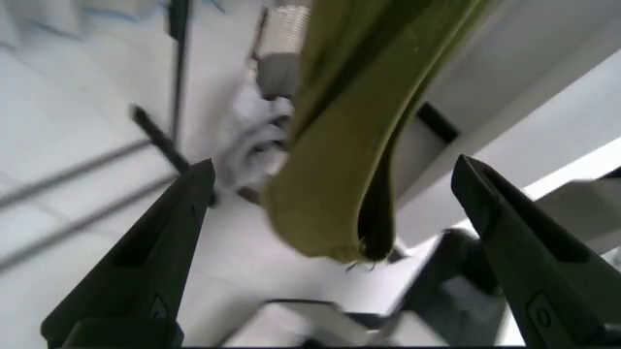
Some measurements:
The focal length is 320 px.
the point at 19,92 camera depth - 89.1 centimeters
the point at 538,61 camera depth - 113.3 centimeters
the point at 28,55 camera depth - 96.0 centimeters
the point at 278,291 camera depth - 88.2 centimeters
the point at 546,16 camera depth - 103.7 centimeters
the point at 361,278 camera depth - 101.0 centimeters
